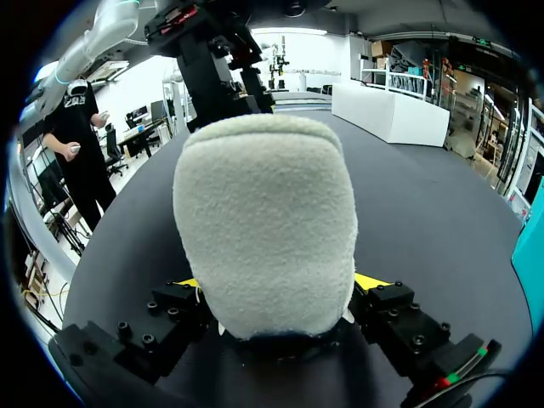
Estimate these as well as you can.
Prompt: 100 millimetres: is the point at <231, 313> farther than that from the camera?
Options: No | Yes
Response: No

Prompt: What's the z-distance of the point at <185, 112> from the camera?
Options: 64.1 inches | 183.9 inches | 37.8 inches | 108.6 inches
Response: 64.1 inches

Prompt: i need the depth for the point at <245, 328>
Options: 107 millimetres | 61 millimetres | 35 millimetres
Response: 61 millimetres

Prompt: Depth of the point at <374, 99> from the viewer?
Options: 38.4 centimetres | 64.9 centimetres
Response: 38.4 centimetres

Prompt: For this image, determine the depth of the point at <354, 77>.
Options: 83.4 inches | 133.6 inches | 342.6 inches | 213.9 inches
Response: 133.6 inches

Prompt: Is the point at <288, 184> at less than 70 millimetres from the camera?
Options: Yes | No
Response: Yes

